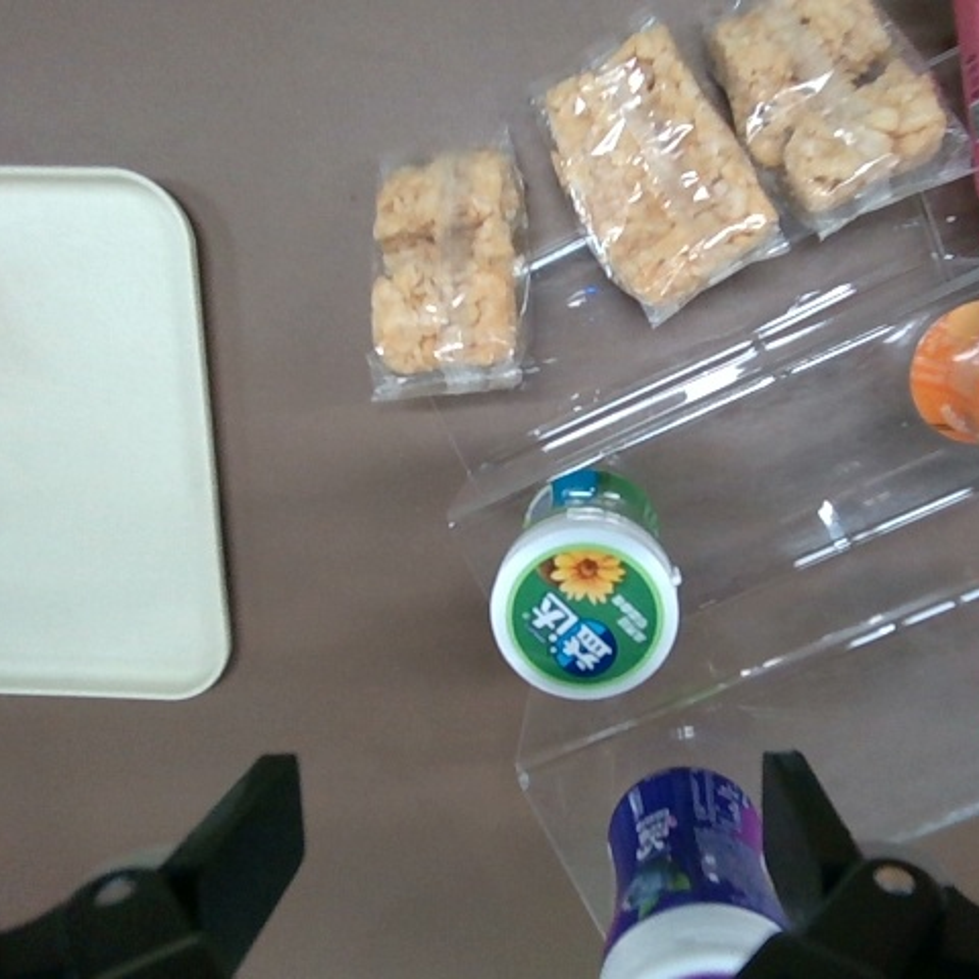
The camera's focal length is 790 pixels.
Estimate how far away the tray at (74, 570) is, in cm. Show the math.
Real span ≈ 27.0 cm
Opposite edges: (77, 170), (77, 694)
Span in the image = 694 - 170 = 524 px
Distance from the camera = focal length × real span / span in the image = 790 × 27.0 / 524 = 40.7 cm
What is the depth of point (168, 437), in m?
0.391
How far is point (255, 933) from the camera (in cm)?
12.2
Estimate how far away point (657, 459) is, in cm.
38.1
